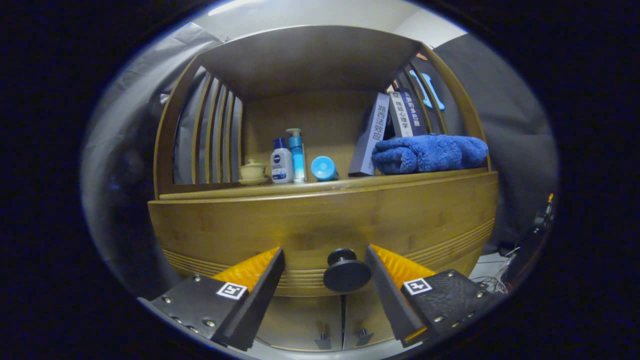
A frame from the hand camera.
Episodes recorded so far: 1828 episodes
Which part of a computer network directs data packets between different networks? A router
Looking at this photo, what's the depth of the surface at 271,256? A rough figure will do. 0.13m.
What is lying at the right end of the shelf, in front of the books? A blue towel
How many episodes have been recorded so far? So far, 1828 episodes have been recorded.
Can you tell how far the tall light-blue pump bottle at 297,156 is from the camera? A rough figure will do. 0.45m.
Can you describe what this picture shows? A fisheye view shows a two-fingered gripper in front of a wooden cabinet with toiletries, books and a towel on its shelf.
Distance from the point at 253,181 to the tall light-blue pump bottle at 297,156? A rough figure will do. 0.15m.
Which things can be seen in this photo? Cabinet, bottles, small pot, books, towel, black knob, gripper fingers
